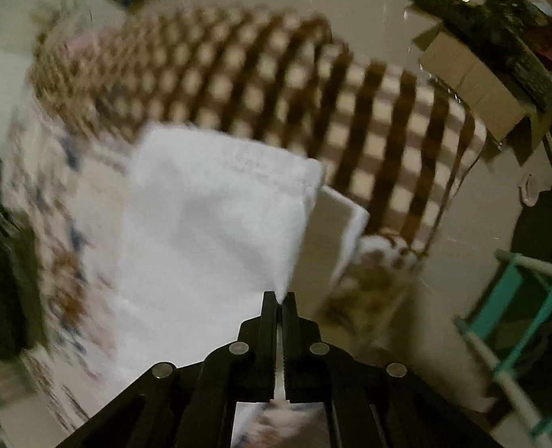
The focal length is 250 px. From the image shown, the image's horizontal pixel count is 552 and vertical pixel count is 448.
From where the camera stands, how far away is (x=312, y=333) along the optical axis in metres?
0.088

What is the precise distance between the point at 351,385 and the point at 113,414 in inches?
2.68

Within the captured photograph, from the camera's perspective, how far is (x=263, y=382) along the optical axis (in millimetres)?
63

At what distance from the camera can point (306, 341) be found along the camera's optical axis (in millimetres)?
83

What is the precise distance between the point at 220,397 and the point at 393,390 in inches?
1.89

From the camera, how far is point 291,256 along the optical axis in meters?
0.119

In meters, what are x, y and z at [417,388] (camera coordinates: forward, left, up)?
(0.050, -0.041, -0.047)

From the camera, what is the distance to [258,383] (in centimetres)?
6.3

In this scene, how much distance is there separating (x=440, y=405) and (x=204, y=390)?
0.066 m

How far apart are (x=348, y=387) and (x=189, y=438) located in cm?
4.3

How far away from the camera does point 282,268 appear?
12.0 centimetres

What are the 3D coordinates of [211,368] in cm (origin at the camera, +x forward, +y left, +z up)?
(6.4, 2.0, -4.4)

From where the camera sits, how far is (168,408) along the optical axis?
0.048m

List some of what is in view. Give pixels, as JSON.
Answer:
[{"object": "pants", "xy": [208, 220]}, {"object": "cardboard box", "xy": [477, 84]}, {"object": "brown checked cover", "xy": [281, 96]}, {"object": "teal rack", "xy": [521, 304]}]

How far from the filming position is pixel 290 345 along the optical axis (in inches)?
3.09
